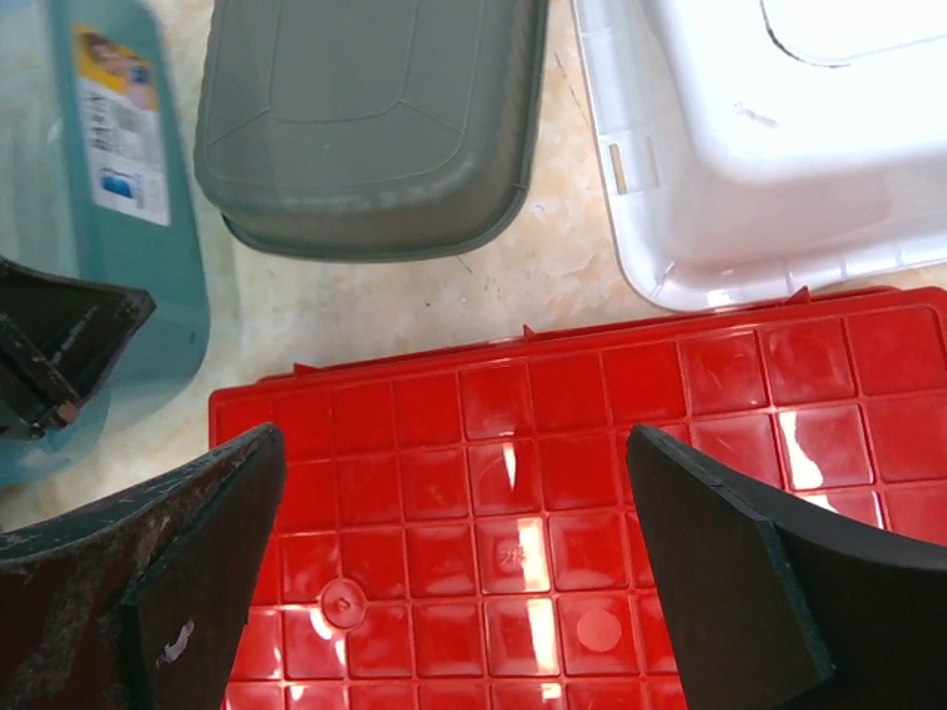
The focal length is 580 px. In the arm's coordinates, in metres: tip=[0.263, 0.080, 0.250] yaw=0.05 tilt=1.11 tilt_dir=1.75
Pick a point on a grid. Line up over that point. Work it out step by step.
Grid: at (455, 562)
Where the gripper would land: (541, 464)
Offset right in the picture ≈ -0.047 m
Offset up in the picture ≈ -0.051 m
Picture right, in the arm's axes = (cos(yaw), sin(yaw)) = (cos(0.05), sin(0.05)) = (0.999, 0.050)
Picture up, in the arm's axes = (-sin(yaw), cos(yaw)) = (-0.050, 0.999)
Move = offset right · picture right + offset up · picture up = -0.047 · (0.999, 0.050) + (-0.051) · (-0.050, 0.999) = (-0.044, -0.053) m
Target = tip + move = (0.263, 0.080) + (-0.044, -0.053) = (0.219, 0.027) m
Length of the move = √((-0.044)² + (-0.053)²) = 0.069 m
Lined up already (within 0.02 m)? 0.069 ≥ 0.02, so no
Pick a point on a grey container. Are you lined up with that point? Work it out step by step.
Grey container: at (366, 126)
Where the gripper would land: (541, 464)
Offset right in the picture ≈ -0.110 m
Offset up in the picture ≈ 0.218 m
Picture right, in the arm's axes = (cos(yaw), sin(yaw)) = (cos(0.05), sin(0.05)) = (0.999, 0.050)
Picture up, in the arm's axes = (-sin(yaw), cos(yaw)) = (-0.050, 0.999)
Move = offset right · picture right + offset up · picture up = -0.110 · (0.999, 0.050) + 0.218 · (-0.050, 0.999) = (-0.121, 0.212) m
Target = tip + move = (0.263, 0.080) + (-0.121, 0.212) = (0.142, 0.292) m
Length of the move = √((-0.121)² + 0.212²) = 0.244 m
Lined up (within 0.02 m)? 0.244 ≥ 0.02, so no
